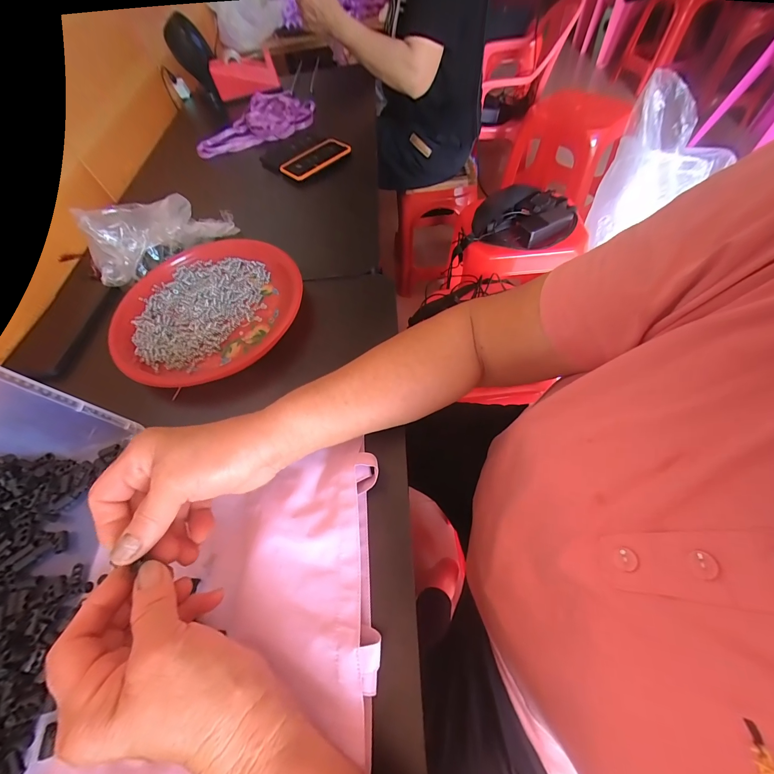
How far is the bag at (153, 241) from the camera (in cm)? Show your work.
Edge pixels: (95, 269), (232, 215)
Real size ~ 21.1 cm
Size in the image = sqrt((232 - 95)**2 + (269 - 215)**2) = 147 px
Focal length ~ 330 px
Depth = focal length * real size / size in the image = 330 * 21.1 / 147 = 47.4 cm
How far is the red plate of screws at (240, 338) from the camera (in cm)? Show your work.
Edge pixels: (113, 360), (298, 268)
Real size ~ 27.0 cm
Size in the image = sqrt((298 - 113)**2 + (360 - 268)**2) = 207 px
Depth = focal length * real size / size in the image = 330 * 27.0 / 207 = 43.0 cm
